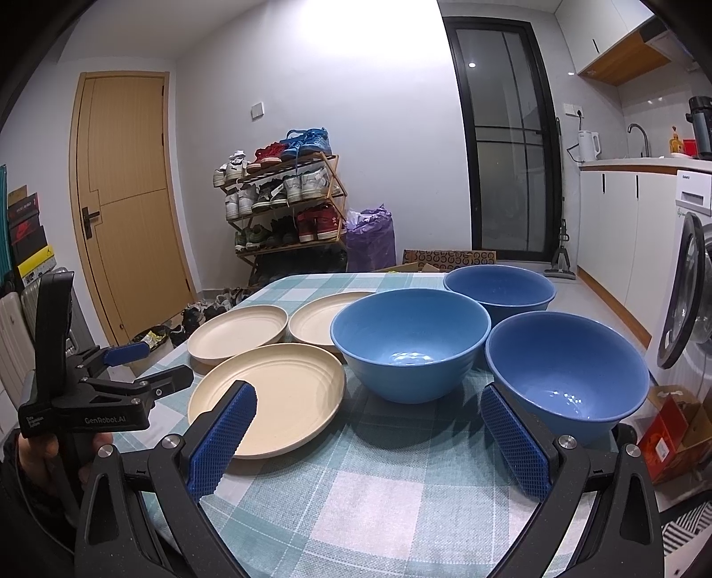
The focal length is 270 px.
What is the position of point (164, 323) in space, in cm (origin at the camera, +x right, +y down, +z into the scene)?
(-172.7, 14.2, 183.3)

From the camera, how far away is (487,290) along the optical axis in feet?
1.487

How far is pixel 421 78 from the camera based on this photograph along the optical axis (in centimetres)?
108.9

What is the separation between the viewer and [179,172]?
1734mm

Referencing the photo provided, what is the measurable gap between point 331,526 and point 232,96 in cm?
229.9

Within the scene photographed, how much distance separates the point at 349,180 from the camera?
4.812 feet

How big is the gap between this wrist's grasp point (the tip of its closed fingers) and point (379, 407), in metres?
0.181

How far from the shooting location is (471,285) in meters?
0.450

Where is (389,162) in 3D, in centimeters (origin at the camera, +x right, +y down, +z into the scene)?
(10.7, -80.1, 136.6)

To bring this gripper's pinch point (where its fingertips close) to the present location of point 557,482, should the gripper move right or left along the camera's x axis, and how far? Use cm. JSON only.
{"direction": "right", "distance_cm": 4.7}

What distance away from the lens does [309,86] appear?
1242mm

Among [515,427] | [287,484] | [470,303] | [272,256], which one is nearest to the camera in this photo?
[515,427]

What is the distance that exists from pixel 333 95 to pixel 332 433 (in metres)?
1.698

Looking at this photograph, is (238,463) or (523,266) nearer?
(238,463)

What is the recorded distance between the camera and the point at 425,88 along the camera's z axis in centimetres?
111.7

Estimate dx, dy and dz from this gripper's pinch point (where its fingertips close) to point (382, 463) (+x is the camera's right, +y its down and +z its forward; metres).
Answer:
(0.011, 0.109, 0.096)

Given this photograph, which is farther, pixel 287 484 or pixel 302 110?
pixel 302 110

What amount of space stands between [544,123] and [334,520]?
8.352ft

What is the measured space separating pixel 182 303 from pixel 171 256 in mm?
430

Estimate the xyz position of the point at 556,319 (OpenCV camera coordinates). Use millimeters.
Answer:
(218, 14, 268)

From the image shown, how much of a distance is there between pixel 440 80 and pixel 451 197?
2.300ft

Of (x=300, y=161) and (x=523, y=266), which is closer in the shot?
(x=300, y=161)

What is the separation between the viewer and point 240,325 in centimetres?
52.6

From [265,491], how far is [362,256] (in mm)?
1166

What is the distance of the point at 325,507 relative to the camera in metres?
0.184

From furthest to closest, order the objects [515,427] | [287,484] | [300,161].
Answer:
[300,161] → [287,484] → [515,427]

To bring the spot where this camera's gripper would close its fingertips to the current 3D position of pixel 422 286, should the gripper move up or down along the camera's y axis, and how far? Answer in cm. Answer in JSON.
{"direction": "up", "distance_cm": 8.4}
